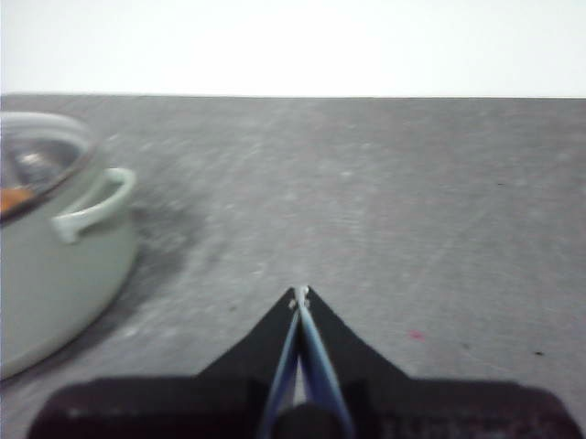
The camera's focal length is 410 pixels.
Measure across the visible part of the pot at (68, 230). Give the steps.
Physical size ≈ 20.4 cm
Opposite edges: (68, 118), (68, 340)
Size in pixels = 340 - 118 = 222 px
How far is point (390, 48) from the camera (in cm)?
71.0
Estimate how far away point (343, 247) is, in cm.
42.5
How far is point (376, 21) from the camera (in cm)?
69.1
